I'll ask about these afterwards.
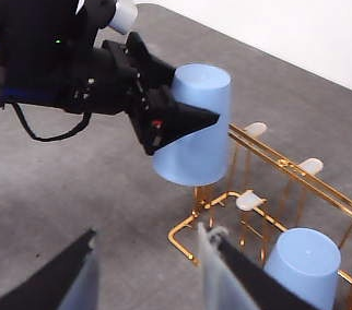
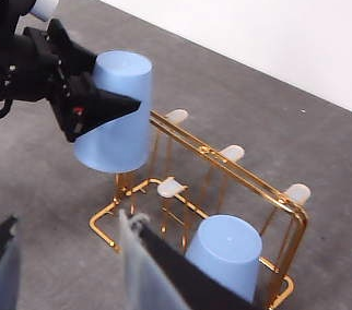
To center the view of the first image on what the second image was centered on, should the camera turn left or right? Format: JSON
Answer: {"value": "right"}
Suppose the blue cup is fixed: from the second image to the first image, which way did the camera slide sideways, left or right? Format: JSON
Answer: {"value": "left"}
